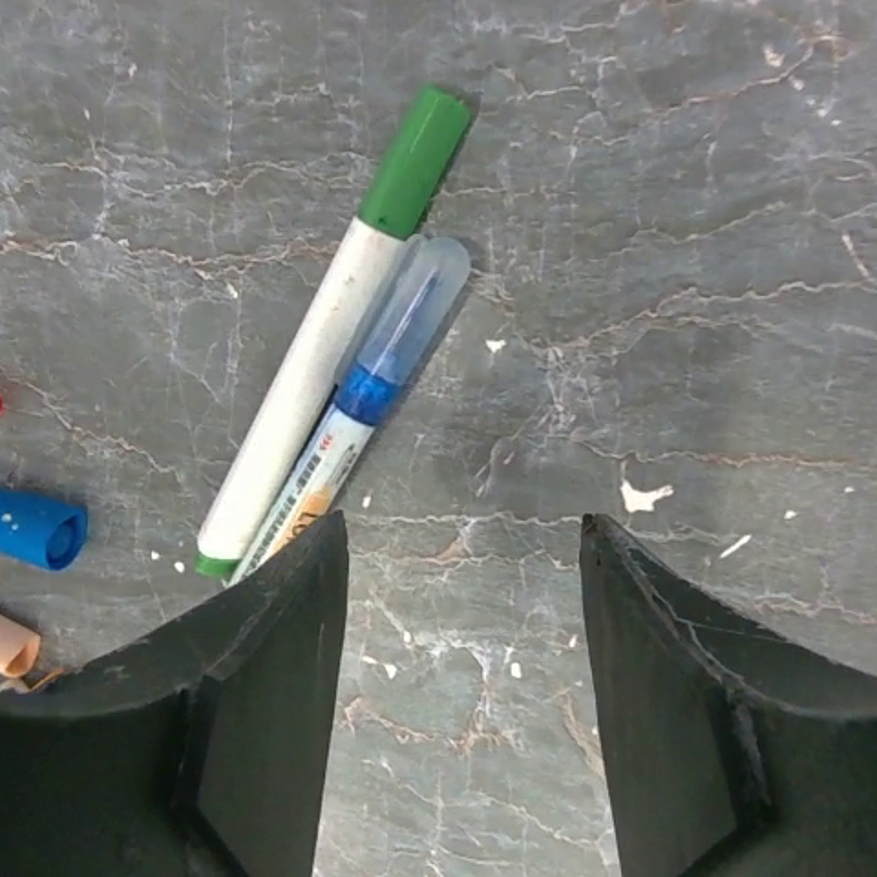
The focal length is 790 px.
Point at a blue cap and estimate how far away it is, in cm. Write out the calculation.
Pixel: (22, 525)
Edges: (6, 553), (24, 492)
Span in the image = √((24 - 6)² + (553 - 492)²) = 64 px
Physical span ≈ 1.6 cm
Depth = focal length × physical span / span in the image = 790 × 1.6 / 64 = 19.8 cm
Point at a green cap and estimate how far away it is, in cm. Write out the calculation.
Pixel: (421, 154)
Edges: (381, 231), (449, 93)
Span in the image = √((449 - 381)² + (231 - 93)²) = 154 px
Physical span ≈ 3.1 cm
Depth = focal length × physical span / span in the image = 790 × 3.1 / 154 = 15.9 cm
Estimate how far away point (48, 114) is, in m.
0.187
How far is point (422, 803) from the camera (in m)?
0.200
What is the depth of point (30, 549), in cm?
19.5
